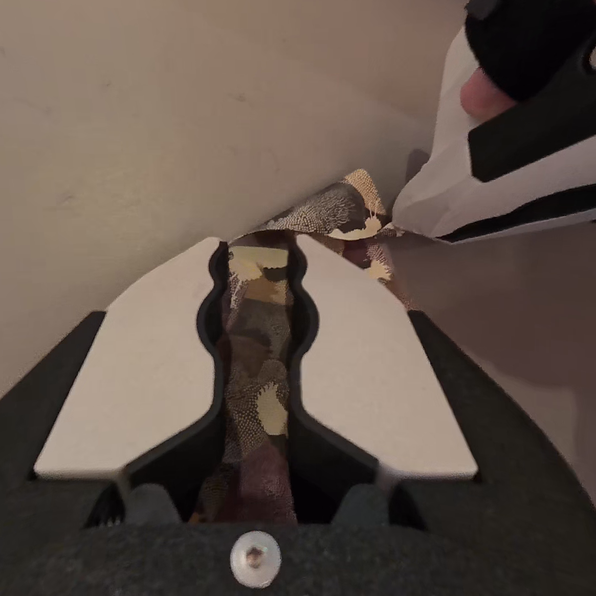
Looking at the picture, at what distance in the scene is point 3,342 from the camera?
0.123 meters

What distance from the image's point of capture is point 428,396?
3.05 inches

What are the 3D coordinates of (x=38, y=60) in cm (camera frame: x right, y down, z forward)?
(-9.4, -8.6, 13.6)

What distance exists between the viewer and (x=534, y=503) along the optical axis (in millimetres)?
63

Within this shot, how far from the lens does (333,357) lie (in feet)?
0.275

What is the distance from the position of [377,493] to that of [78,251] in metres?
0.119

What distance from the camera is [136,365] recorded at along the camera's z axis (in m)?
0.079

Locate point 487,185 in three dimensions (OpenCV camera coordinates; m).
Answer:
(0.048, -0.030, 0.110)

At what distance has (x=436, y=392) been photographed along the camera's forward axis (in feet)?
0.257

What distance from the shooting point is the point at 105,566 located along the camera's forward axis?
48mm

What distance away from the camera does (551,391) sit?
6.97 inches

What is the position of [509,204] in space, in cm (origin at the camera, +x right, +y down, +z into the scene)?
(5.9, -2.7, 12.2)

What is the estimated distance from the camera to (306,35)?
0.168m

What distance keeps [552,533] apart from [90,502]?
2.49 inches
